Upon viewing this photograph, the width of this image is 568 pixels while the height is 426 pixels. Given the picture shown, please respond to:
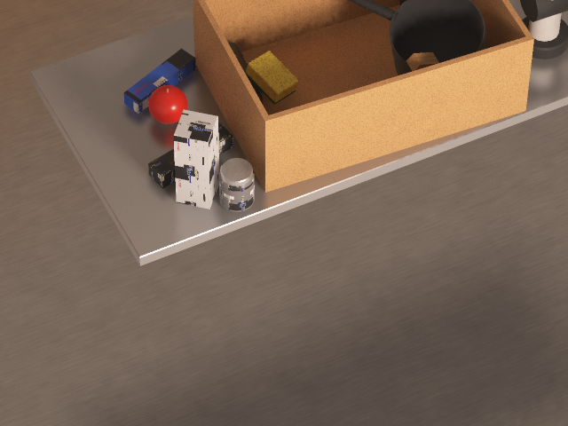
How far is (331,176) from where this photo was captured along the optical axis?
527.3 cm

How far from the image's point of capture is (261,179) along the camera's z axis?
524.2 centimetres

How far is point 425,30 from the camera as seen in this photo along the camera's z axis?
5.406 m

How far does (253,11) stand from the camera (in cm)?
541.7

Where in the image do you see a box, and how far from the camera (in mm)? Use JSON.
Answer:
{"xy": [160, 78], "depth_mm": 5399}

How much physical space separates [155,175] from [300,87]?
40.3cm

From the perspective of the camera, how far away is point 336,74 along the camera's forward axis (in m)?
5.454

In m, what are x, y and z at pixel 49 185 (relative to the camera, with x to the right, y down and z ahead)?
(-0.569, -0.066, 6.138)

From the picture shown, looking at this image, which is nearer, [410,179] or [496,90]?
[496,90]

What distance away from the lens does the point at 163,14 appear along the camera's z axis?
6512 mm

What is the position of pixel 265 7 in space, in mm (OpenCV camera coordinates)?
(-39, -440, 5423)

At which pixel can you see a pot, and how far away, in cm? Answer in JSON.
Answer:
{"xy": [431, 28], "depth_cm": 540.6}

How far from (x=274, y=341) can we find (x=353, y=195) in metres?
0.480

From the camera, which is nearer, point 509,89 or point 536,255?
point 509,89

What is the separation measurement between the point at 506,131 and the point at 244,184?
1.287 m

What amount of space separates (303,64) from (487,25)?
0.406 m

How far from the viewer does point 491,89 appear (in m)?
5.291

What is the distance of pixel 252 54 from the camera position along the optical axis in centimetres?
549.2
